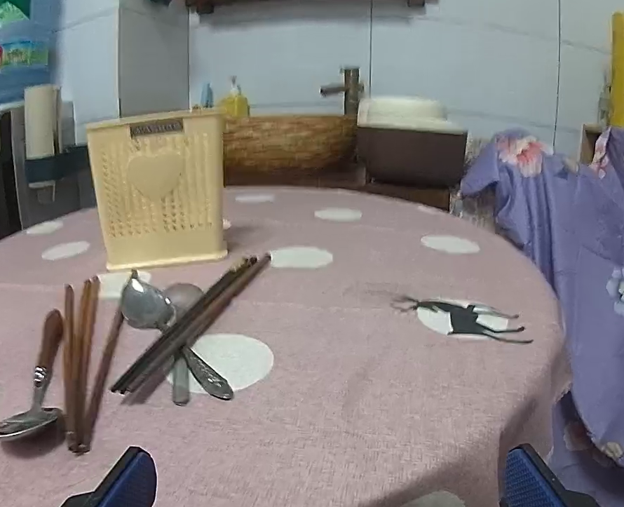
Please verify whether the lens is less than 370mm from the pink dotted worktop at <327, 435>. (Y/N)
Y
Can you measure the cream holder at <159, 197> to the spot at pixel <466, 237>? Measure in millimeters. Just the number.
379
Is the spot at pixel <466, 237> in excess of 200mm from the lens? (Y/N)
Y
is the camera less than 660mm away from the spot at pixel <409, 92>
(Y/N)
N
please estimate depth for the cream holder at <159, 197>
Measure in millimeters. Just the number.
420
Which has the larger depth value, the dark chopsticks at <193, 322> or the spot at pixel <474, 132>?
spot at pixel <474, 132>
